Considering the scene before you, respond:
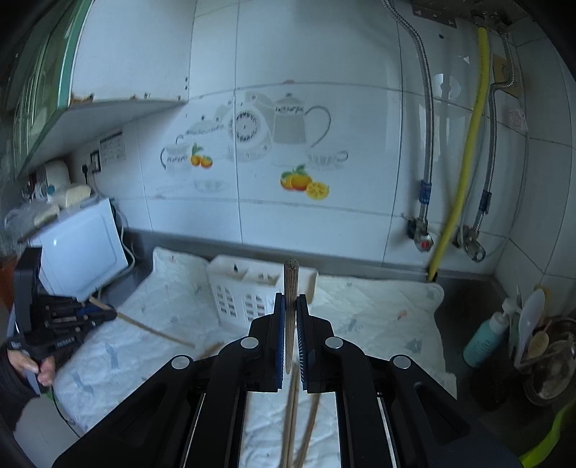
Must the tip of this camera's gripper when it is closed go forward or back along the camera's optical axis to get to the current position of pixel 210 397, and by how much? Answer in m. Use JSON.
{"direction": "back", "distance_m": 0.079}

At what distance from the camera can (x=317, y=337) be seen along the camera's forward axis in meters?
0.085

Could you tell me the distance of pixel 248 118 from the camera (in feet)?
1.295

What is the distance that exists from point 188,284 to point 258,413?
15.61 inches

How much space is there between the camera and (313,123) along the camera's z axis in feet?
1.213

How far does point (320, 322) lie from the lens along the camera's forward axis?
0.096 m

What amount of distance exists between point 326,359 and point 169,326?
465 mm

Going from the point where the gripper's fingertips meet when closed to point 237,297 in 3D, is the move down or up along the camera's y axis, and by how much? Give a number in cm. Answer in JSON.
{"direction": "down", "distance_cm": 5.5}

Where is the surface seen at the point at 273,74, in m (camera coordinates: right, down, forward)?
(-0.027, -0.333, 0.338)

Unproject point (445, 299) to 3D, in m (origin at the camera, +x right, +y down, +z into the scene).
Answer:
(0.379, 0.131, 0.420)

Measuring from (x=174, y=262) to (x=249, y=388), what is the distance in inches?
23.72

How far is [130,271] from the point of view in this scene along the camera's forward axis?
2.031 feet

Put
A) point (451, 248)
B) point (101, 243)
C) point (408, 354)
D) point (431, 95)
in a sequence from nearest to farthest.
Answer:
point (431, 95)
point (408, 354)
point (451, 248)
point (101, 243)

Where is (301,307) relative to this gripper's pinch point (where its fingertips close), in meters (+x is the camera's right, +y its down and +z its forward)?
(0.006, -0.005, -0.021)

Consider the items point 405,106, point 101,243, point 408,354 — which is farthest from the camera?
point 101,243

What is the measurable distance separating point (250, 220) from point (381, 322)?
1.237 feet

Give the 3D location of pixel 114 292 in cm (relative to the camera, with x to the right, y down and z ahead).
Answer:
(-52.8, 14.6, 51.5)

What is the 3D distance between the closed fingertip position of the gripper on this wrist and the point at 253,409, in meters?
0.274

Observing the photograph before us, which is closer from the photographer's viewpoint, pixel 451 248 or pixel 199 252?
pixel 451 248

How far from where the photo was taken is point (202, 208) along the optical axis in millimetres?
522

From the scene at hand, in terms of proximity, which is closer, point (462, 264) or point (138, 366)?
point (138, 366)

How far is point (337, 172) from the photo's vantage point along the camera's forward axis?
15.83 inches

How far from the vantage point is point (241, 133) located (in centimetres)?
41.2

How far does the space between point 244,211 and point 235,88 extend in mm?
278

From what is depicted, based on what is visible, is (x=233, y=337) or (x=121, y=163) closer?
(x=233, y=337)

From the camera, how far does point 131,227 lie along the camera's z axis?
2.104ft

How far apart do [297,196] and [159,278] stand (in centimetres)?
46.4
